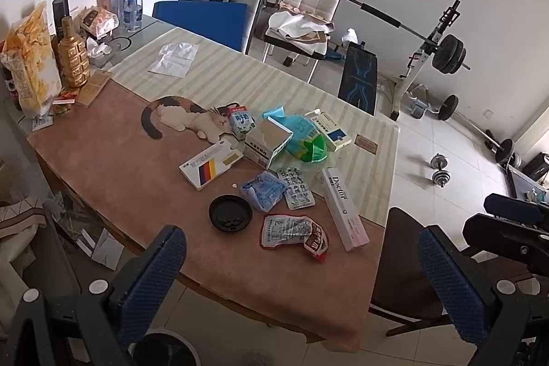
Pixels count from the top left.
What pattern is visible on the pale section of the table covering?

Stripes

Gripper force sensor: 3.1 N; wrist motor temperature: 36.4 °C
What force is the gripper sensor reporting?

The gripper force sensor is reporting 3.1 N.

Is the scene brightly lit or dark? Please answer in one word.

Bright

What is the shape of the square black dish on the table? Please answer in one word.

Round

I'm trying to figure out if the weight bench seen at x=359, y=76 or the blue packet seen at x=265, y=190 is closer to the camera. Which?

The blue packet.

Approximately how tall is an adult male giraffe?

About 5 to 6 metres

